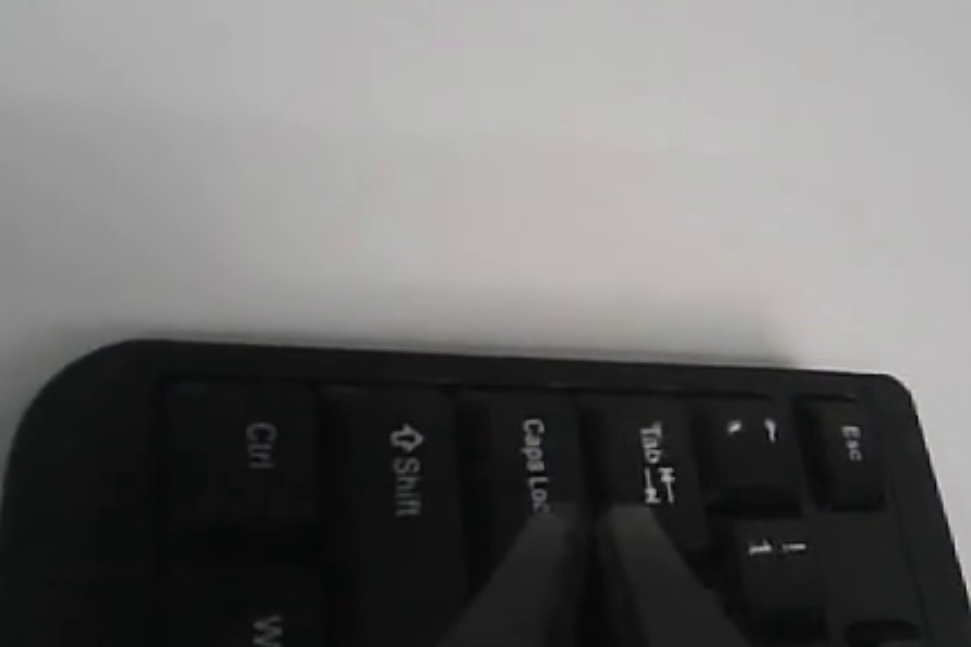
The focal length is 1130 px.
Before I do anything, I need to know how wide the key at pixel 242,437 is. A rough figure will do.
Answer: 2 cm
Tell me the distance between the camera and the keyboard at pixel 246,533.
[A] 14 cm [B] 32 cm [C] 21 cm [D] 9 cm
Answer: [A]
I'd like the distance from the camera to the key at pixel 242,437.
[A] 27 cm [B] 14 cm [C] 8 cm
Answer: [B]
